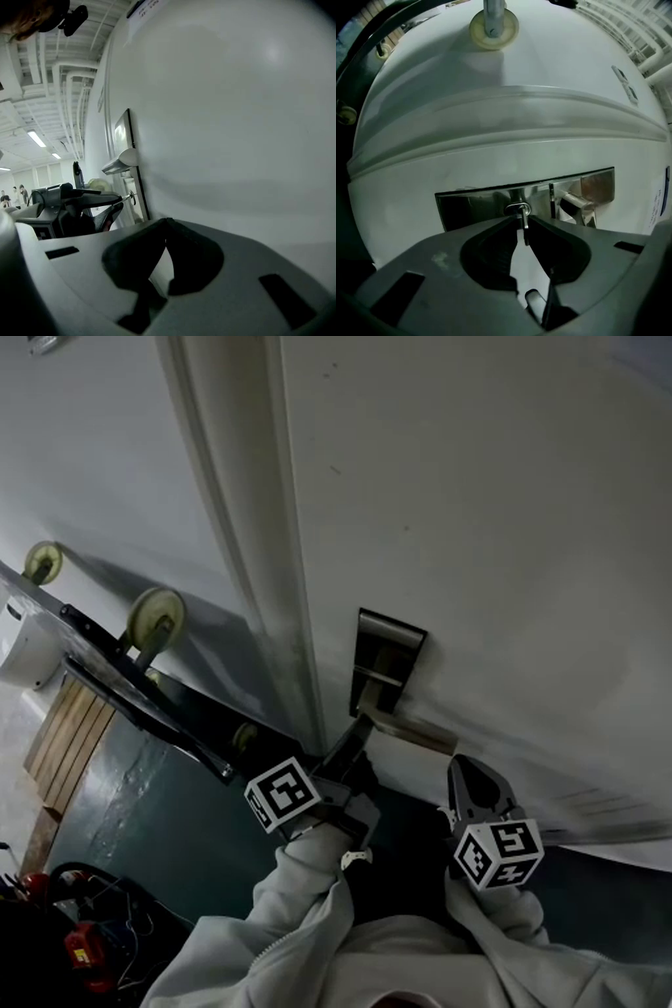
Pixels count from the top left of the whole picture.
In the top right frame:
Input: What distance separates the lock plate @ (473, 202) from the camera? (Unit: meters) Digits only.
Output: 0.14
Input: What distance separates the spot at (458, 164) from the camera? (Unit: meters) Digits only.
Output: 0.14
Input: What distance separates the handle @ (578, 202) from the camera? (Unit: meters) Digits only.
Output: 0.10
